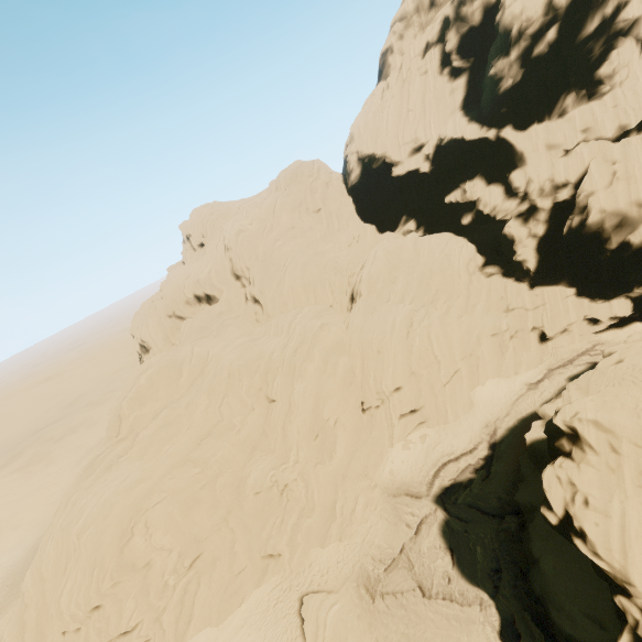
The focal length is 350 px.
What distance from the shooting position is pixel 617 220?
29.1 metres

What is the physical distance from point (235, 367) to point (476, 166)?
33.7m

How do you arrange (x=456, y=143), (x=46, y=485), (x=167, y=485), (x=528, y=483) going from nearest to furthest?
(x=528, y=483)
(x=167, y=485)
(x=456, y=143)
(x=46, y=485)

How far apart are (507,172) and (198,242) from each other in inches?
1767

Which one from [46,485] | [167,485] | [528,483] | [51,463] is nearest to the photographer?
[528,483]

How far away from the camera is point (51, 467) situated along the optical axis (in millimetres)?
53109

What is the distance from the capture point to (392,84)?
4707 centimetres

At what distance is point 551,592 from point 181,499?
23309mm

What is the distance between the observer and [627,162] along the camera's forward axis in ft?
89.3

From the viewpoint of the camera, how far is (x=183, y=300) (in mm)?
48168

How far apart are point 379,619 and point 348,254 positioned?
125 ft

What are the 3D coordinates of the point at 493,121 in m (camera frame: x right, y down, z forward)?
(17.68, -20.43, 35.36)

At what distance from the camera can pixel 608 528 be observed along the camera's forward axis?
42.1 ft

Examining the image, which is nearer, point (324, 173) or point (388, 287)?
point (388, 287)

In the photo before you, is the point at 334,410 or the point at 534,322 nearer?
the point at 334,410

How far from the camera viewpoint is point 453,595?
829 inches

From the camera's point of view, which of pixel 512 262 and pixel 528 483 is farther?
pixel 512 262

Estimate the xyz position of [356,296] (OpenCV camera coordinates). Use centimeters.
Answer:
(409, -286, 4067)

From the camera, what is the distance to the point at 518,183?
33749 mm

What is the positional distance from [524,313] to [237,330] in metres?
31.3

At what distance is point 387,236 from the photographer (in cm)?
5004

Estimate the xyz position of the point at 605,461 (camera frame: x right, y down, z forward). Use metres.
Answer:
(11.33, 5.60, 13.90)

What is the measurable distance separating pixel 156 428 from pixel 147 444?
1.37 metres
